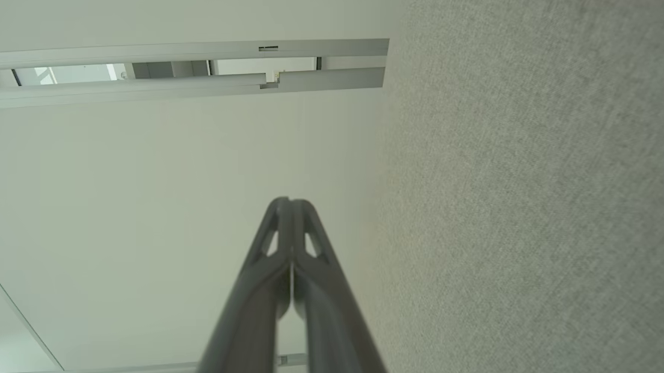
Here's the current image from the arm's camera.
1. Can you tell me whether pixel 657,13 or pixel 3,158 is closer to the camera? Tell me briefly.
Pixel 657,13, by the look of it.
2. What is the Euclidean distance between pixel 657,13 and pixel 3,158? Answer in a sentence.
I'd say 970 mm.
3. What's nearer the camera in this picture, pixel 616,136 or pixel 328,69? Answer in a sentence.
Pixel 616,136 is closer.
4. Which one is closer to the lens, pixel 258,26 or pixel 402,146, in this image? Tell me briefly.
pixel 402,146
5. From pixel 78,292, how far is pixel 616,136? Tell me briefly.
Roughly 1165 mm.
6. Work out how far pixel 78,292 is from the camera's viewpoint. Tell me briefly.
Approximately 930 mm.
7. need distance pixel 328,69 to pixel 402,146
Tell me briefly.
Close to 405 mm.
